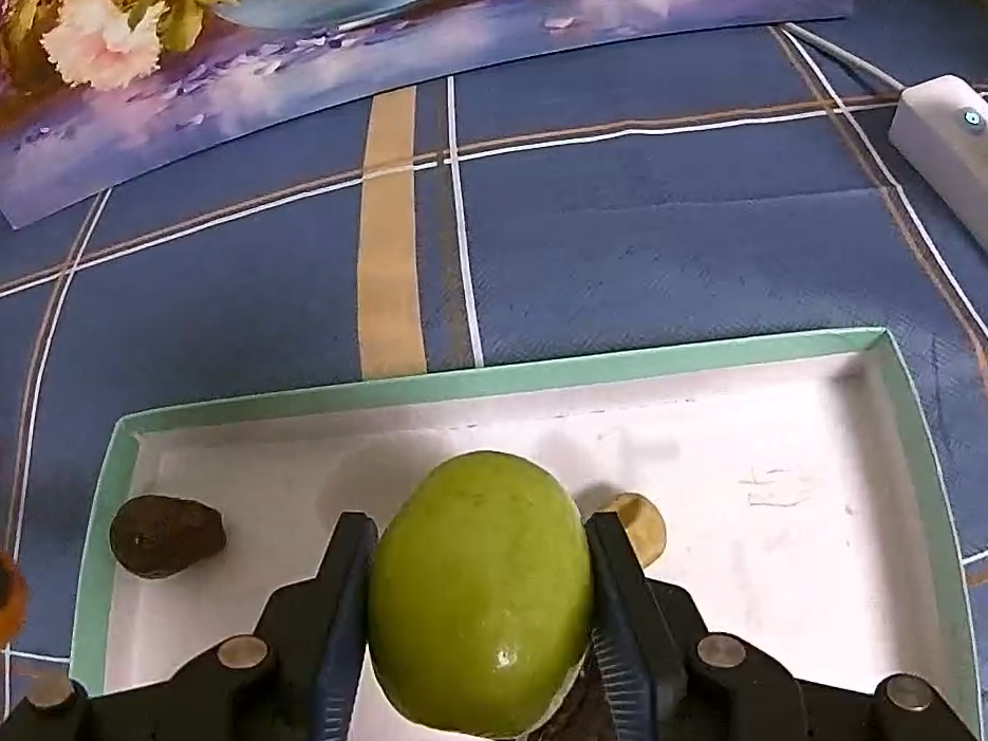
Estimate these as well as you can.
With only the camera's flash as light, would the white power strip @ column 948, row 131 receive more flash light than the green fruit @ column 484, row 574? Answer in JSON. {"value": "no"}
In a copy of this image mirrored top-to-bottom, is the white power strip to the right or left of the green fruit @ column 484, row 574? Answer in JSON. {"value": "right"}
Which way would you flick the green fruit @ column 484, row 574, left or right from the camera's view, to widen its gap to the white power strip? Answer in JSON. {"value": "left"}
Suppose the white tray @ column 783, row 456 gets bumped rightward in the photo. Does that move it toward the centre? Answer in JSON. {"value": "no"}
